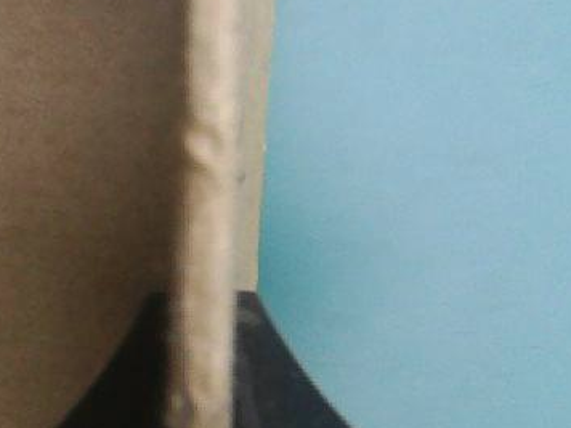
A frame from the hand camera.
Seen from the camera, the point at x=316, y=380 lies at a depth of 0.249 m.
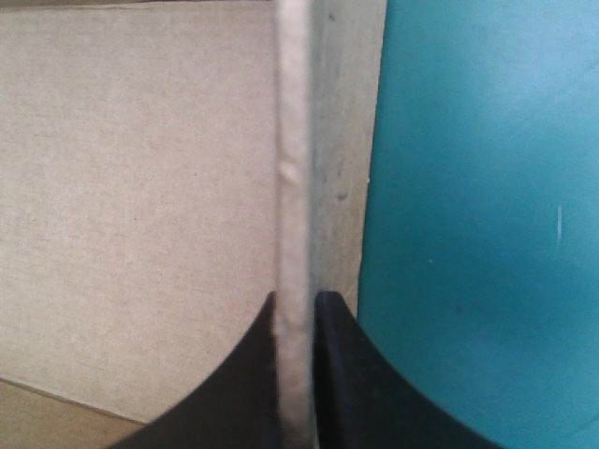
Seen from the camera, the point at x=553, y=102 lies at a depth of 0.135 m.
